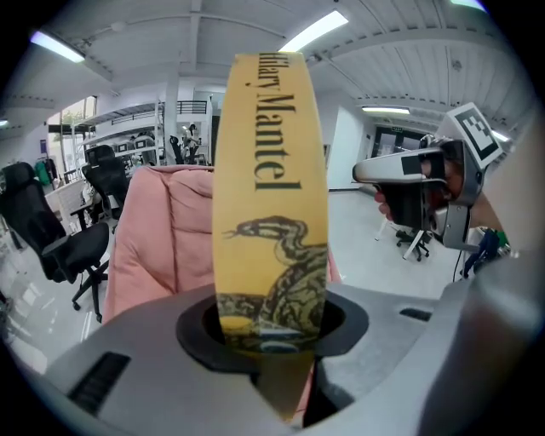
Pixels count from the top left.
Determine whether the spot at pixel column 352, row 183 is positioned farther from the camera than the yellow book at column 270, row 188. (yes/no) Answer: Yes
